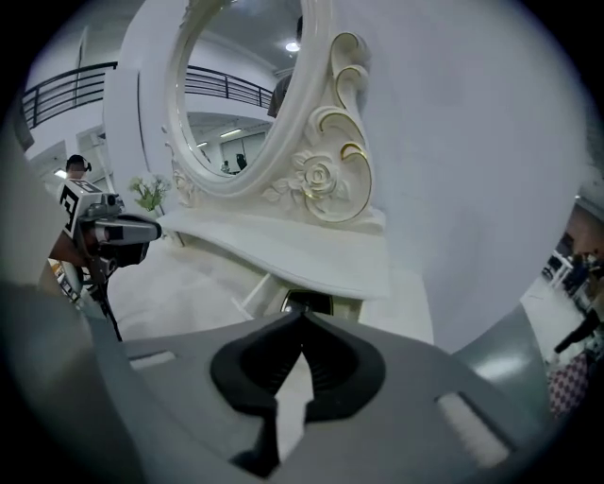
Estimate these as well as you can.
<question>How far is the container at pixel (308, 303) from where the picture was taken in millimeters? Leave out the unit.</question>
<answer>192</answer>
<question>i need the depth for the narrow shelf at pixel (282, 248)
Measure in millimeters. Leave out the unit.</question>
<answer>231</answer>
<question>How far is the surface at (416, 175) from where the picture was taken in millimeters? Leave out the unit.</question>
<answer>191</answer>
